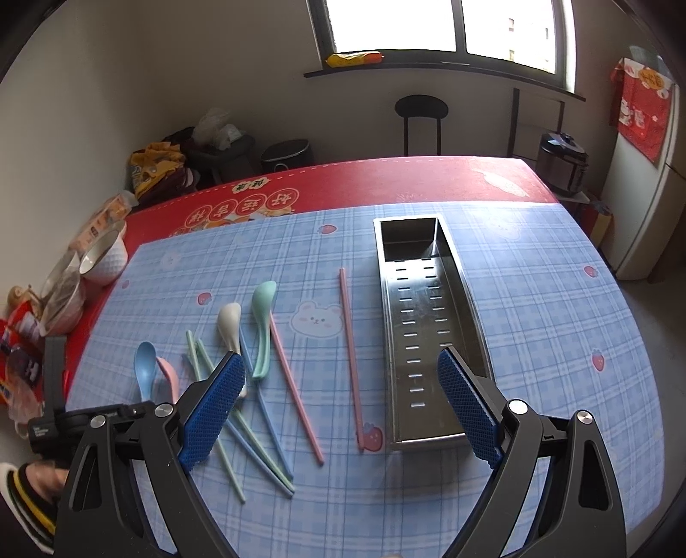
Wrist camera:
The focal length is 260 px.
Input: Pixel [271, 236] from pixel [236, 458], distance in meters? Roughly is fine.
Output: 0.34 meters
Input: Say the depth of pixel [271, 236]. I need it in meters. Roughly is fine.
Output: 0.44 meters
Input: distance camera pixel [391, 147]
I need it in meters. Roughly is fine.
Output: 1.18 meters
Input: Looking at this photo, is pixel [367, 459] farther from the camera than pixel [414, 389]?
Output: no
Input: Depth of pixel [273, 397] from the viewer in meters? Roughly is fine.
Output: 0.26 meters
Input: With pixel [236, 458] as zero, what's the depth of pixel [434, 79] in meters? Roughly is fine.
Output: 0.68 meters
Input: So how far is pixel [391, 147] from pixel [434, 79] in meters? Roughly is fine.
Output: 0.43 meters
